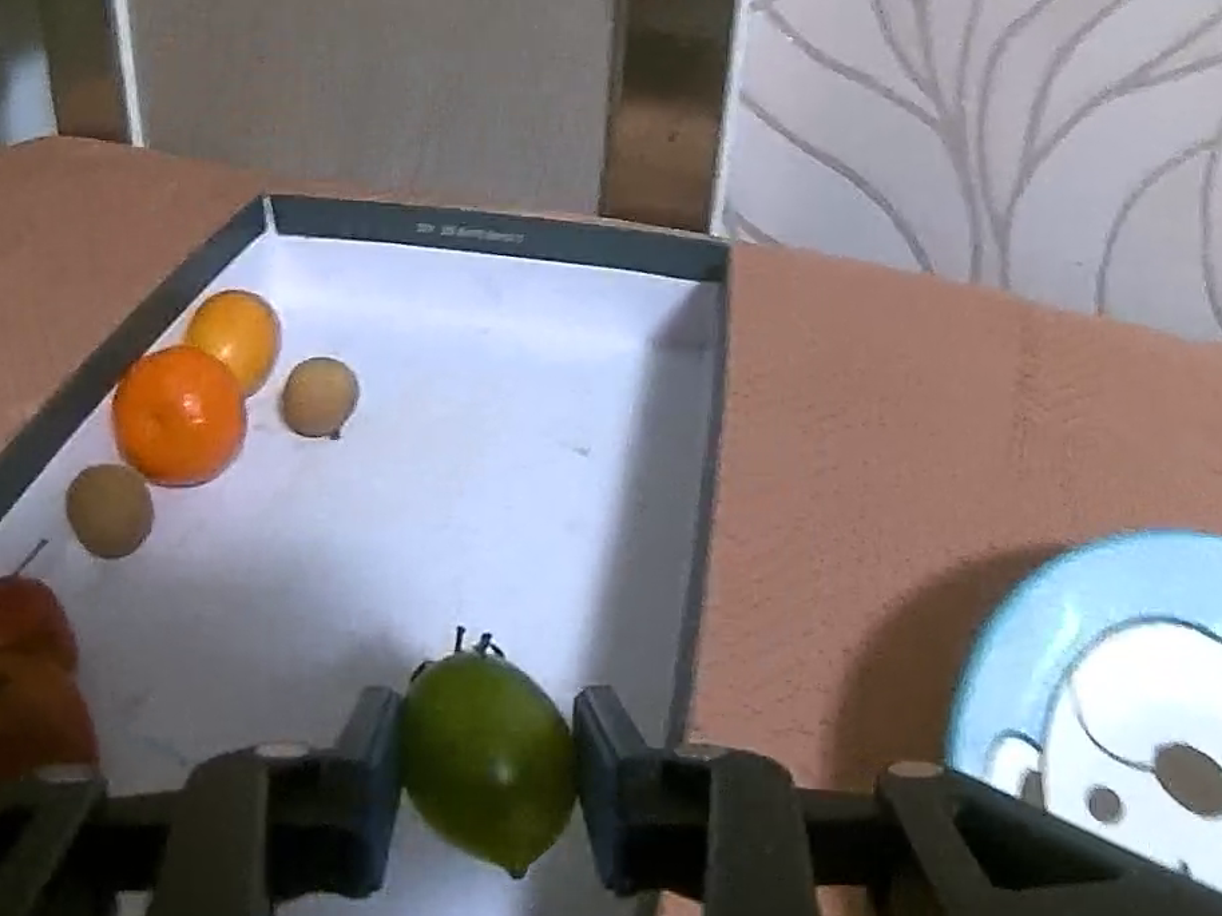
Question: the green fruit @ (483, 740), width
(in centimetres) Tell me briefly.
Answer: About 3.1 centimetres.

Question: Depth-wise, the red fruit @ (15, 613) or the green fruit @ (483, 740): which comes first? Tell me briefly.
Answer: Should be the green fruit.

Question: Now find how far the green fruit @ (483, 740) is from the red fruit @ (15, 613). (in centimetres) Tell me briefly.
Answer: Around 13.1 centimetres.

